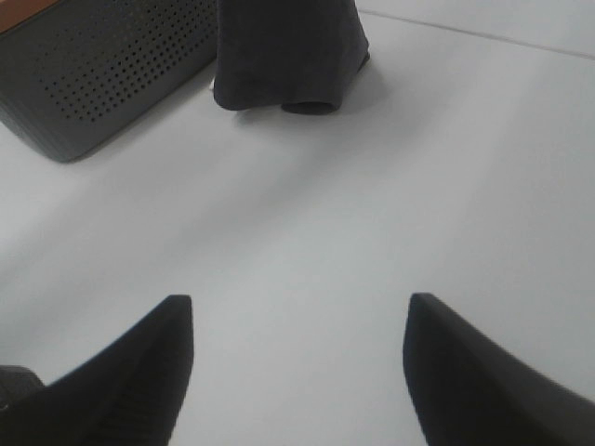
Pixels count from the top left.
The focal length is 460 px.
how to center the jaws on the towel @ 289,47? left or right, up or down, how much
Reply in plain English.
The planar move that aligns the end effector with the towel @ 289,47 is 0.0 in to the left and 2.3 in up.
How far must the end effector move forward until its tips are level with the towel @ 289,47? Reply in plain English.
Along the tool axis, the towel @ 289,47 sits beyond the tool tip by 12.5 in.
